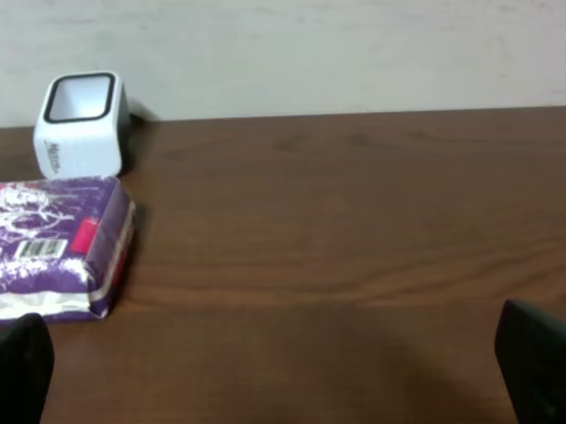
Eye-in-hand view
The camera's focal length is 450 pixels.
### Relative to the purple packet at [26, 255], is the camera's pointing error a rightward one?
yes

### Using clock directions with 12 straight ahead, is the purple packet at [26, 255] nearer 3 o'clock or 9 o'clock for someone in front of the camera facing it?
3 o'clock

